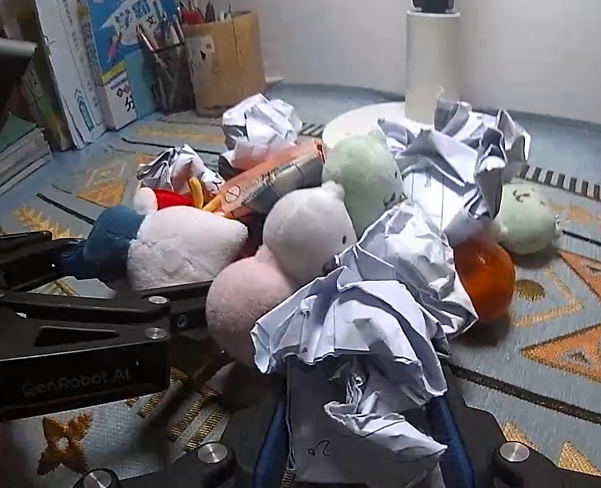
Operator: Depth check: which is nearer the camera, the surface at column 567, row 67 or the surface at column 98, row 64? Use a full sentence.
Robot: Between the surface at column 567, row 67 and the surface at column 98, row 64, the one closer to the camera is the surface at column 567, row 67.
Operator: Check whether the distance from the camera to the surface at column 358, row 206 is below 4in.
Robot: no
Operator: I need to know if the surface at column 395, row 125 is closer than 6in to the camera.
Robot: no
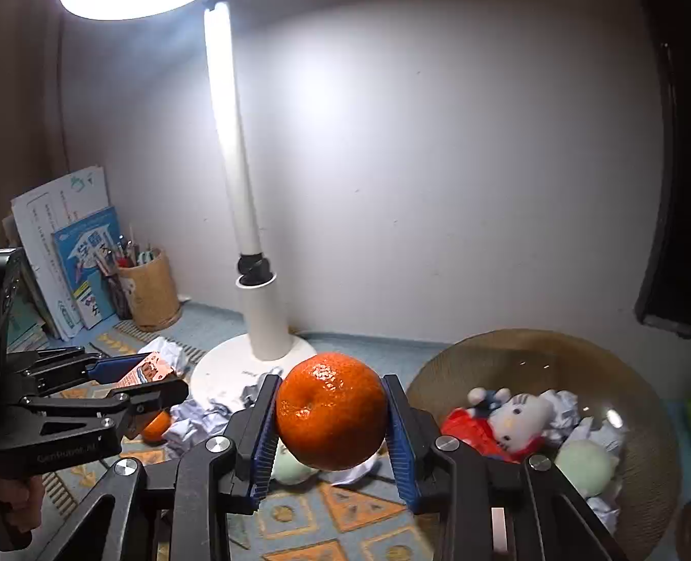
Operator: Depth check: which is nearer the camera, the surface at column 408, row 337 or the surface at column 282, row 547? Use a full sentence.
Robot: Between the surface at column 408, row 337 and the surface at column 282, row 547, the one closer to the camera is the surface at column 282, row 547.
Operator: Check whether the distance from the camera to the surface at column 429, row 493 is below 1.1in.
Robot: no
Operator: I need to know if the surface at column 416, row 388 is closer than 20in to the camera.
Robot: yes
